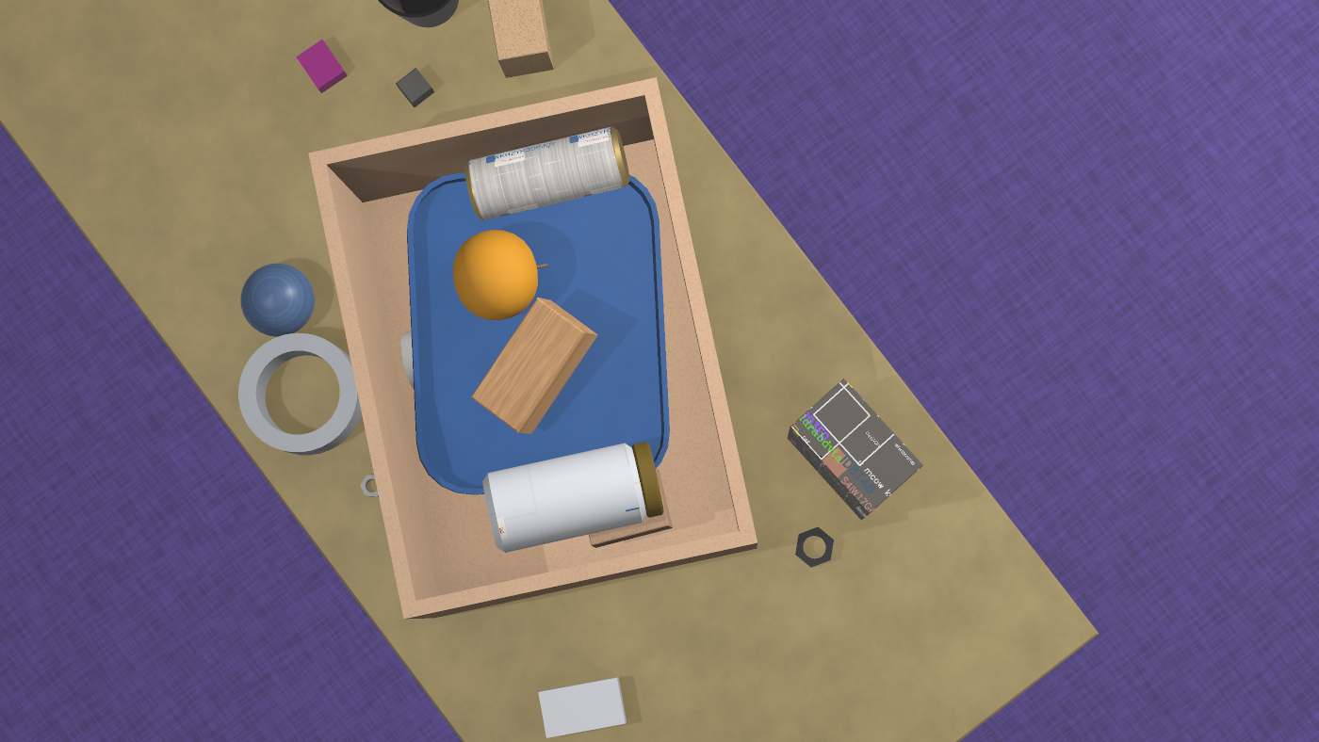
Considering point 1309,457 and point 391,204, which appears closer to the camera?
point 391,204

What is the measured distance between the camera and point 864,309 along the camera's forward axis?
3200 millimetres

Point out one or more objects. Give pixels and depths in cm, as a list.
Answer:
- jar (572,496): 228.0 cm
- tray (578,278): 238.3 cm

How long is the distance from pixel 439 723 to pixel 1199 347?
39.02 inches

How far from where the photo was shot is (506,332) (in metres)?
2.37

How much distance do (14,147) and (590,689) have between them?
121.2 centimetres

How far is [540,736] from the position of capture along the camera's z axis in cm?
246.2

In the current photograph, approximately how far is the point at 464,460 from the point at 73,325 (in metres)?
1.02

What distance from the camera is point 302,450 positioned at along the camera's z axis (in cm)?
244.4

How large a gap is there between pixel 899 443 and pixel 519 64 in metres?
0.50

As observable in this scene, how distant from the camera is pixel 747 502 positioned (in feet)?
7.40

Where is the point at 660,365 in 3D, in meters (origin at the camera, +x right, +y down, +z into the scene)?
(0.001, -0.005, 2.368)

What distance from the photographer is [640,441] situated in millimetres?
2381

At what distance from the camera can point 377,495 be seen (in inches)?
97.47

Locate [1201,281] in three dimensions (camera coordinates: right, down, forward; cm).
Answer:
(63.6, -10.5, 319.0)

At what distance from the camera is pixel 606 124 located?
93.80 inches

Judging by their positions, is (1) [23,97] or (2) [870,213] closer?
(1) [23,97]

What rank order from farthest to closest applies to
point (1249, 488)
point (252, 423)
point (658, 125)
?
point (1249, 488)
point (252, 423)
point (658, 125)
